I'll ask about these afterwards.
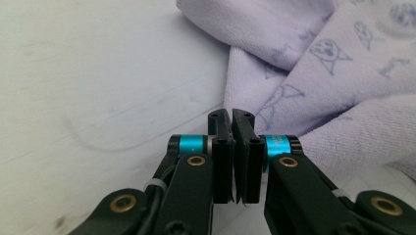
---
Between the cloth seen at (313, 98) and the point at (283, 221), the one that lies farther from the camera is the cloth seen at (313, 98).
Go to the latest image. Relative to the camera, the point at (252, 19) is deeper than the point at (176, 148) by 6.0 cm.
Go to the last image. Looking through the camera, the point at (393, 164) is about 11.9 cm away.
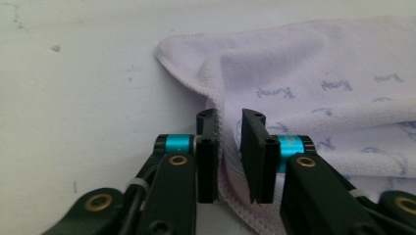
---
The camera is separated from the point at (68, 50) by 14.5 cm.
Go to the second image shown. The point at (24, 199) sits 9.0 cm from the camera.
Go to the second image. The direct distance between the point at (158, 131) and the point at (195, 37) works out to 8.3 cm.
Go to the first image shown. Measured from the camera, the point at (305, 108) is 11.2 cm away.
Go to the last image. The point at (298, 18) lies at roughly 21.6 cm from the camera.
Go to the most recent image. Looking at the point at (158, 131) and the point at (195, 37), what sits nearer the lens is the point at (158, 131).
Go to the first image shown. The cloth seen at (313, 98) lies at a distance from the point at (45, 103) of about 14.8 cm.
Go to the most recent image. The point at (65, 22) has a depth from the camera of 16.1 cm.
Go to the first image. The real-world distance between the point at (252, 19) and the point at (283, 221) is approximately 12.3 cm.
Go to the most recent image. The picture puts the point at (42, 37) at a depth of 14.8 cm.
